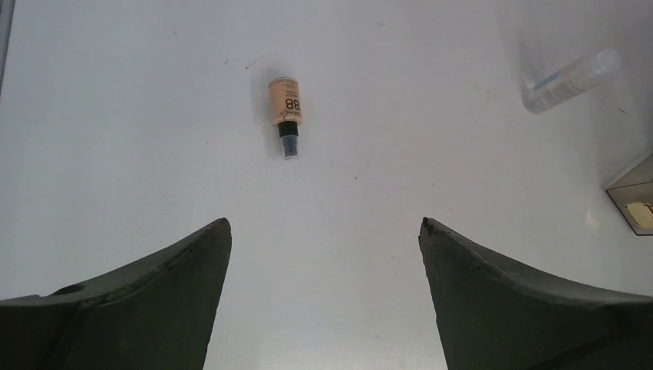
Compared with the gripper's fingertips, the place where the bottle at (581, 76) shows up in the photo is higher.
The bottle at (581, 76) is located 0.432 m from the end effector's fingertips.
